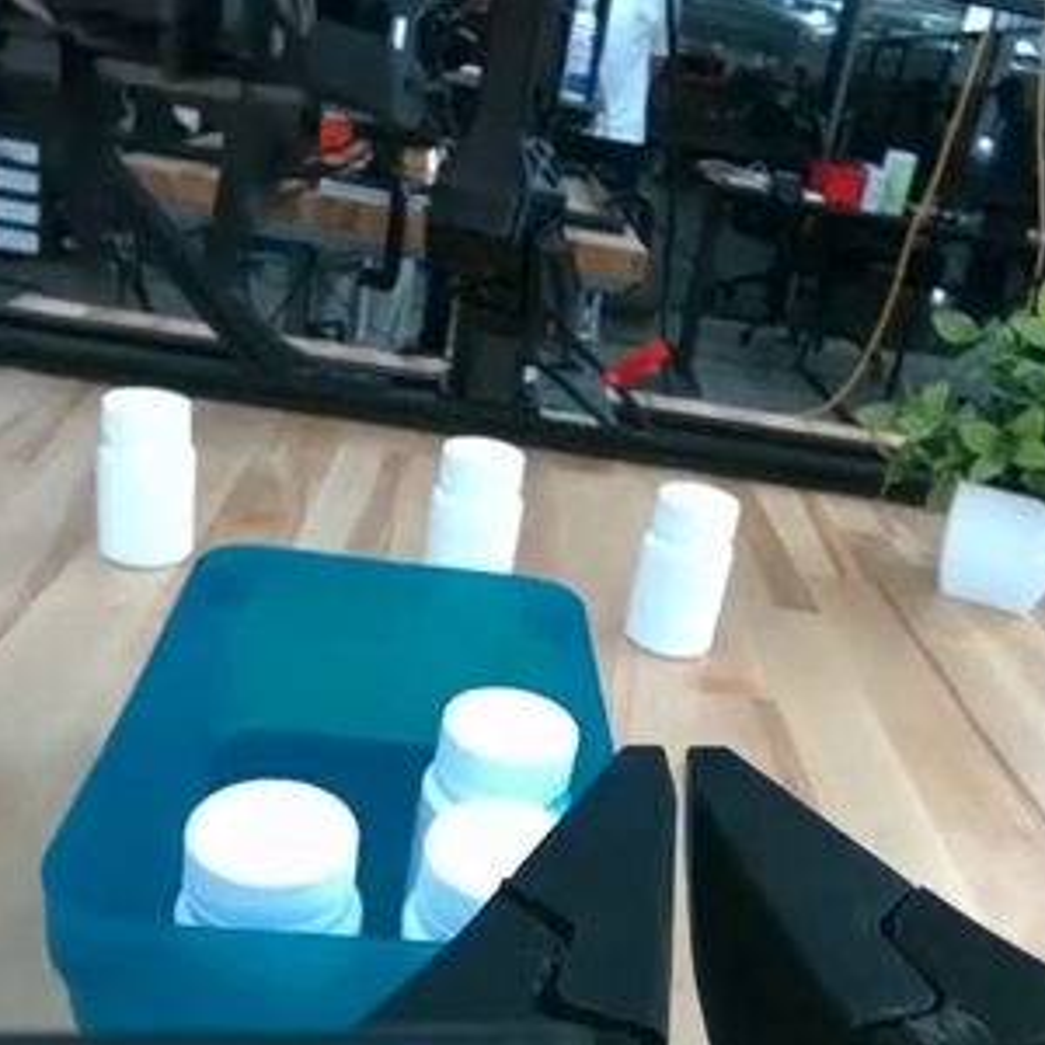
is a 16mm opening between the fingers too small for the bottle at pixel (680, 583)?
yes

Looking at this image, is the bottle placed to the right or the left of the white pot at pixel (1004, 548)?
left

